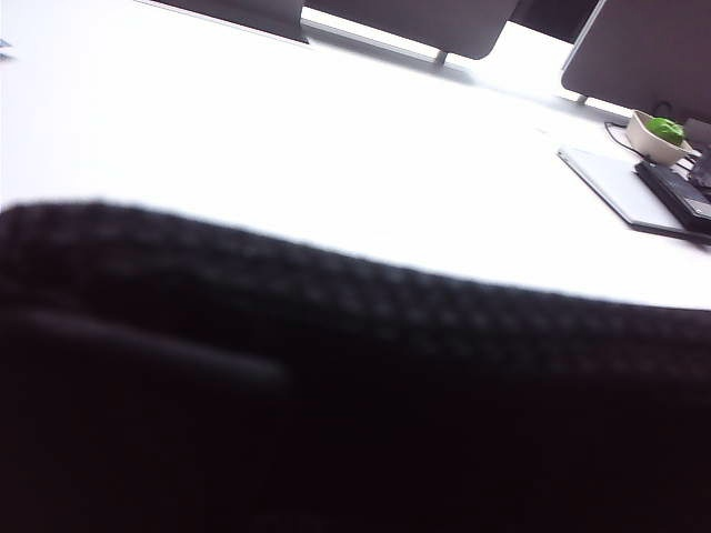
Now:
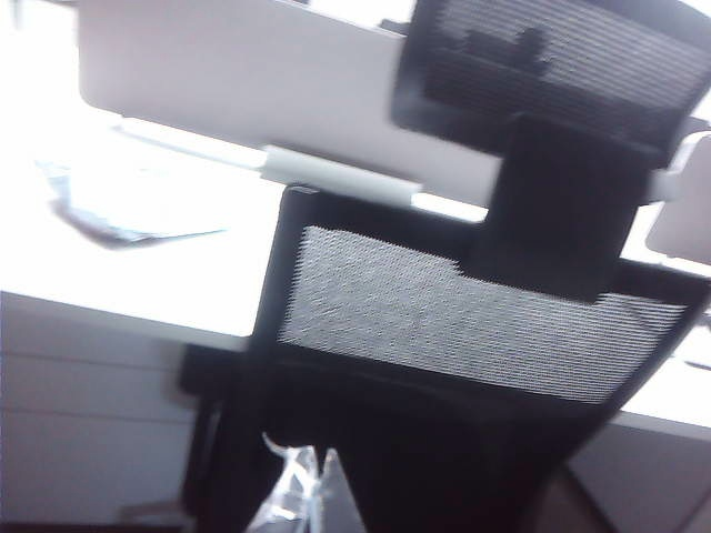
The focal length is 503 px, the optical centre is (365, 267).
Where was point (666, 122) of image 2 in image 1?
out of view
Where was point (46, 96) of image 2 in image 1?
out of view
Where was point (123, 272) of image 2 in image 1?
out of view
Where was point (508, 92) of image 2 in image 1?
out of view
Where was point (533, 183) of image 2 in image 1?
out of view
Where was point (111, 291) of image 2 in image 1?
out of view
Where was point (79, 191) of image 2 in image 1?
out of view
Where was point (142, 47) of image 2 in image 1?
out of view
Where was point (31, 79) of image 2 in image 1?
out of view
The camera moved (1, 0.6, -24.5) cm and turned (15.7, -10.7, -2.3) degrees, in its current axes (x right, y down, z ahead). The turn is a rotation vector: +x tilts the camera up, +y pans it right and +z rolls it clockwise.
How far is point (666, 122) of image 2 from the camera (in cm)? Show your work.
In image 1: out of view, so can't triangulate
Depth by eye ~ 46.5 cm
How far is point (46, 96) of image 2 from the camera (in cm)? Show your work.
In image 1: out of view, so can't triangulate
Depth by eye ~ 117.4 cm
